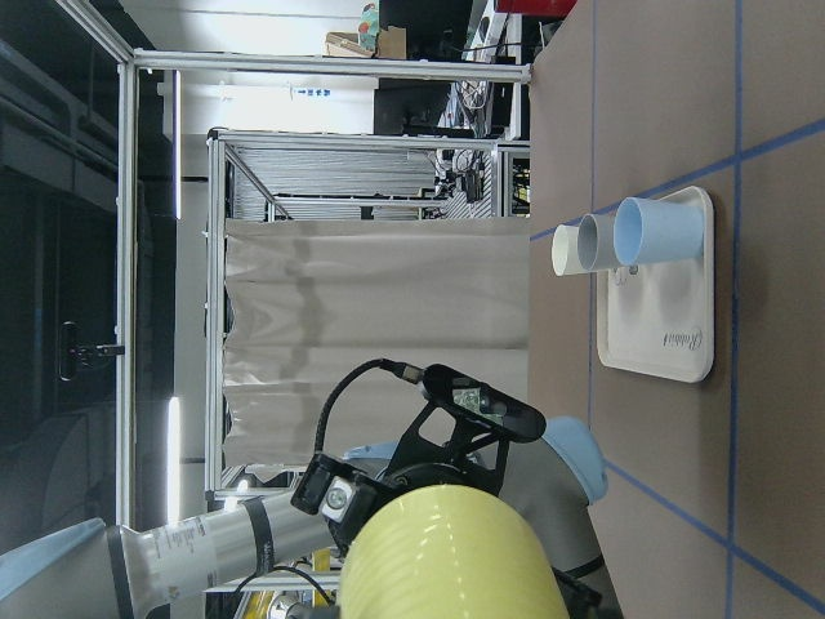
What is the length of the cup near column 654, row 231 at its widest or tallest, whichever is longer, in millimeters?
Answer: 95
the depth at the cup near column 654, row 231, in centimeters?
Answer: 63.5
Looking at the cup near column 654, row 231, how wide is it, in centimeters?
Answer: 6.6
